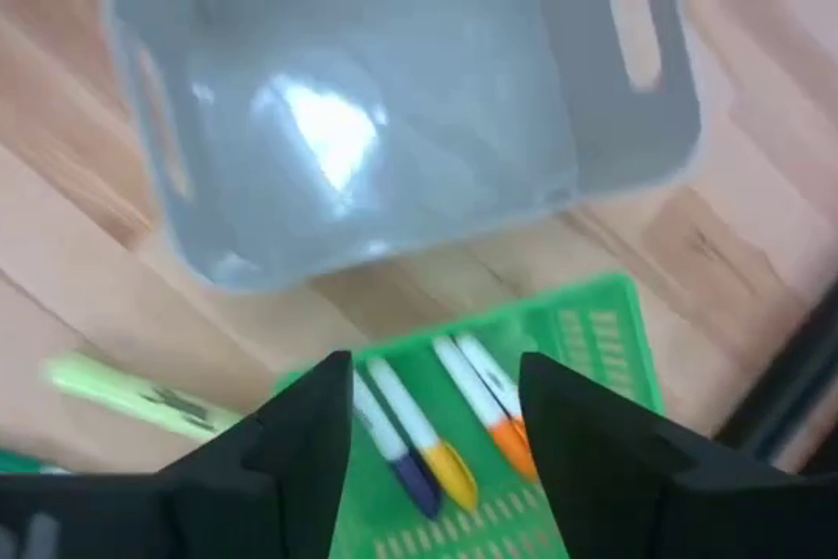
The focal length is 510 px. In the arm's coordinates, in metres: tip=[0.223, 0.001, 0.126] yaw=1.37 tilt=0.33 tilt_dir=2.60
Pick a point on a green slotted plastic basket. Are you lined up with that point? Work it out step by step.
Green slotted plastic basket: at (576, 323)
Where the gripper would land: (380, 305)
Error right in the picture ≈ 0.091 m
Error up in the picture ≈ -0.008 m
Picture right, in the arm's axes = (cos(yaw), sin(yaw)) = (cos(1.37), sin(1.37)) = (0.199, 0.980)
Picture up, in the arm's axes = (-sin(yaw), cos(yaw)) = (-0.980, 0.199)
Move = error right · picture right + error up · picture up = 0.091 · (0.199, 0.980) + (-0.008) · (-0.980, 0.199) = (0.026, 0.088) m
Goal = tip + move = (0.223, 0.001) + (0.026, 0.088) = (0.249, 0.089) m
Length of the move = √(0.026² + 0.088²) = 0.092 m
Lined up (within 0.02 m)? 0.092 ≥ 0.02, so no
